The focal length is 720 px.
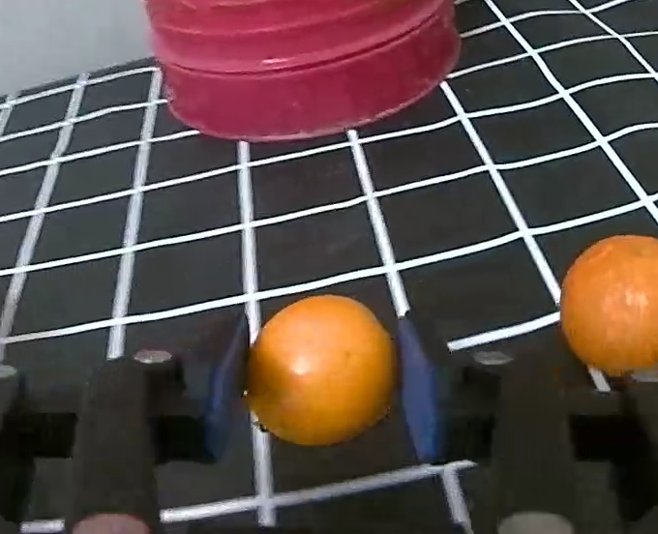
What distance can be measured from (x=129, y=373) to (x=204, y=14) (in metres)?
0.221

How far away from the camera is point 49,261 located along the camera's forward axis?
0.272m

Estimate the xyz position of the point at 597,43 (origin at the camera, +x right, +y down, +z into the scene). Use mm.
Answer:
(133, -107, 325)

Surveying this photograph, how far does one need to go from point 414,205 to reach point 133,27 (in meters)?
0.246

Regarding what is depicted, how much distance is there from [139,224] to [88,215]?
28mm

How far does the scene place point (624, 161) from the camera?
25.6 cm

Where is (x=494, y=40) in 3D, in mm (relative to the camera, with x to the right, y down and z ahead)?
(84, -113, 345)

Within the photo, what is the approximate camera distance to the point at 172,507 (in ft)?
0.602

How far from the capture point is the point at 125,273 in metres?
0.259

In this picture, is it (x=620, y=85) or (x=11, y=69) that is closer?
(x=620, y=85)

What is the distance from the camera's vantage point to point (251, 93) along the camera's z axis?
298 mm

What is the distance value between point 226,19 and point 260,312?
125mm

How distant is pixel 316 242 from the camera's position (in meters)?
0.255

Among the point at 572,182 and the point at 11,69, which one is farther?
the point at 11,69

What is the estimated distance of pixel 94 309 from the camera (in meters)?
0.247

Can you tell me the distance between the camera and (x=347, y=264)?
243 mm

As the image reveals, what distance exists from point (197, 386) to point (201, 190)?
0.196 meters

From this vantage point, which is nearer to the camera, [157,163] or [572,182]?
[572,182]

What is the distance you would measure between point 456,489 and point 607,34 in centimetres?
25.5

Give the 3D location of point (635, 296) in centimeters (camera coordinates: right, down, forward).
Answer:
(7.7, 0.9, 17.1)

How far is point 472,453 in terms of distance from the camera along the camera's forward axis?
0.337ft

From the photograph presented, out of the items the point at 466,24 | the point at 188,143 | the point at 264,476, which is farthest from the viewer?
the point at 466,24

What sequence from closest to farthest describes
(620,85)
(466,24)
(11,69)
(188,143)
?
(620,85) < (188,143) < (466,24) < (11,69)
